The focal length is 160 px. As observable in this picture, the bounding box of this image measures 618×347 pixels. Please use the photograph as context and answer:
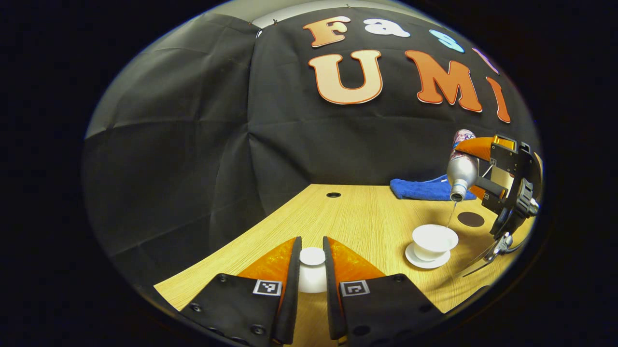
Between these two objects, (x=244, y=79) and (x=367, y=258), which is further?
(x=244, y=79)

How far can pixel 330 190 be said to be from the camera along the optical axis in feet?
2.234

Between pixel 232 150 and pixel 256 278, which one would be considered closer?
pixel 256 278

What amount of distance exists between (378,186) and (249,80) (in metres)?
0.906

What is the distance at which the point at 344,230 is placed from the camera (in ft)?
1.146

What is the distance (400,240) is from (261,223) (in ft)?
1.146

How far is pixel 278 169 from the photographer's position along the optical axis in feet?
2.472

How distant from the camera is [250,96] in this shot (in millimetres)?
650

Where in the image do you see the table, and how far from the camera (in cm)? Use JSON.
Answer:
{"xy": [357, 217], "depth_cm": 41.5}

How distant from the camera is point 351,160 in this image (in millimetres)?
672

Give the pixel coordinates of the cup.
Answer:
(434, 241)

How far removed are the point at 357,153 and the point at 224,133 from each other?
579 mm

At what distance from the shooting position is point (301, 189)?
78.5 cm

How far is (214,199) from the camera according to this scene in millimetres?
517

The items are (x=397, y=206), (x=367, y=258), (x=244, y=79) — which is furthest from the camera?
(x=244, y=79)

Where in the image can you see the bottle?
(462, 166)

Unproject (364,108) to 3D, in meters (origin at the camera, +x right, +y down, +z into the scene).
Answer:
(0.228, -0.327, 0.562)

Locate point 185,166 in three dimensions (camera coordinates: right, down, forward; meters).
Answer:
(-0.418, -0.039, 0.396)

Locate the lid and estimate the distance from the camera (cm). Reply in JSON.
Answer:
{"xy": [312, 275], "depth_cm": 9.2}

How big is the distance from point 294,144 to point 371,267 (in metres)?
0.687

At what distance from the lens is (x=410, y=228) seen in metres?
0.307
